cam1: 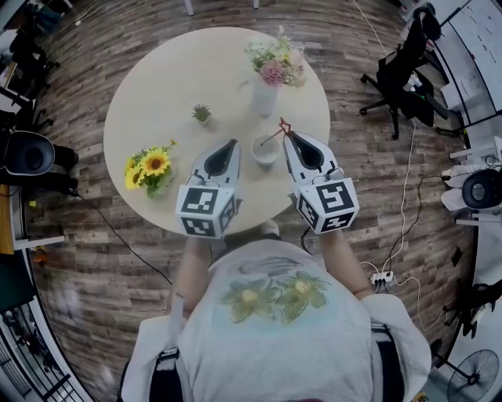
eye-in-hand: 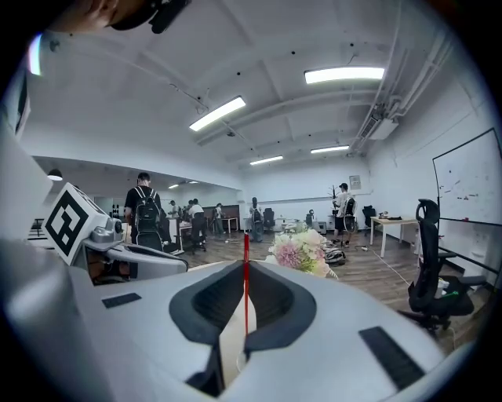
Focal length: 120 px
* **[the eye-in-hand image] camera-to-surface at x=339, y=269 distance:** 160 centimeters
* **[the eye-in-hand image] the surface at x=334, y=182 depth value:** 392 centimeters
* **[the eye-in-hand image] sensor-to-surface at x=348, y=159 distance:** 366 centimeters
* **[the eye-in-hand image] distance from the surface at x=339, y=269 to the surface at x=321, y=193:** 316 centimeters
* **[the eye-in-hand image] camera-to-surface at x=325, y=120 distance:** 250 centimeters
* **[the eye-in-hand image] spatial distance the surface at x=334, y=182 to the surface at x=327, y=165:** 72 centimeters
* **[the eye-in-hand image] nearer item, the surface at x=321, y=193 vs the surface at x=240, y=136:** the surface at x=240, y=136
